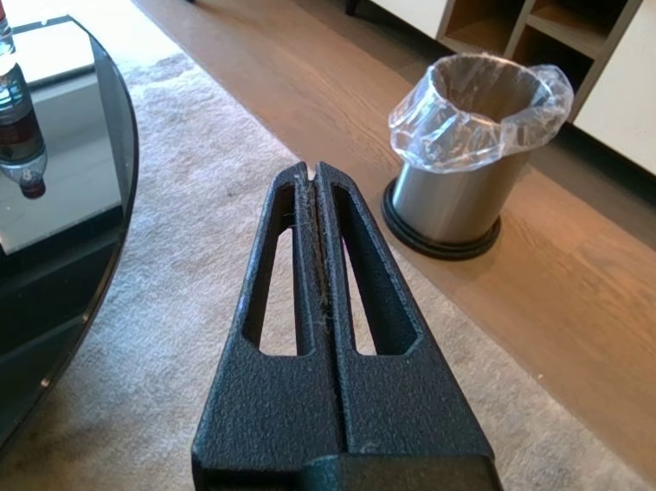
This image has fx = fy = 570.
The width across the trash bin at (437, 196) works out to 0.231 m.
The physical length of the trash bin at (437, 196) comes to roughly 0.365 m.
Looking through the camera, the rug at (99, 449) is about 0.784 m away.
